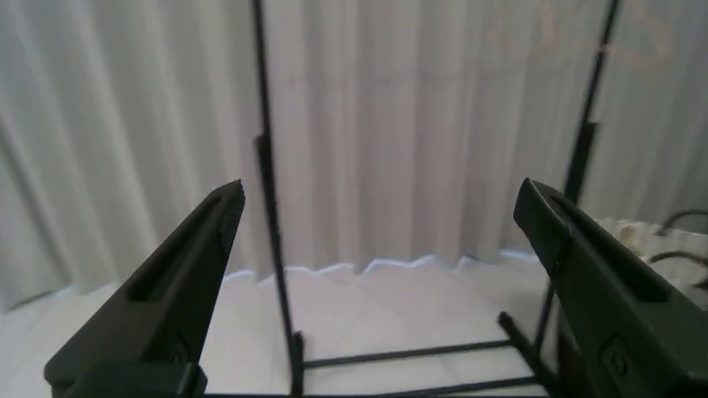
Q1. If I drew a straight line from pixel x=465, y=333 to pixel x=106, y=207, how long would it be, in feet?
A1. 4.5 feet

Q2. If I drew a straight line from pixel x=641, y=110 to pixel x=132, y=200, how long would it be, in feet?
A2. 6.5 feet

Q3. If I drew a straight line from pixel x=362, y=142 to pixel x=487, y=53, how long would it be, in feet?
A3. 1.8 feet

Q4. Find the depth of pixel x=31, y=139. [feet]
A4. 3.9 feet

